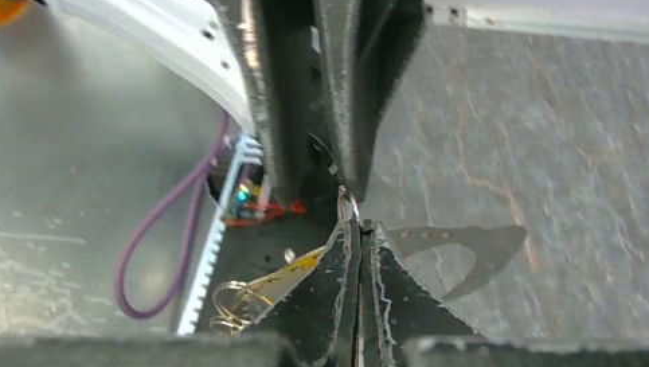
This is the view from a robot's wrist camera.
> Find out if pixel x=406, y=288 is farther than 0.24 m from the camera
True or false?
False
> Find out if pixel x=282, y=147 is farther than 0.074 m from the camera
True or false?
True
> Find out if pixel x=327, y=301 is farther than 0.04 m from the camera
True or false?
True
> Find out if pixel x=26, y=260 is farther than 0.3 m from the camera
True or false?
True
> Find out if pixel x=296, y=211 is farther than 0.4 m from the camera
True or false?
True
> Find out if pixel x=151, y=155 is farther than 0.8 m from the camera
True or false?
False
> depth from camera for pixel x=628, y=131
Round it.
About 0.56 m
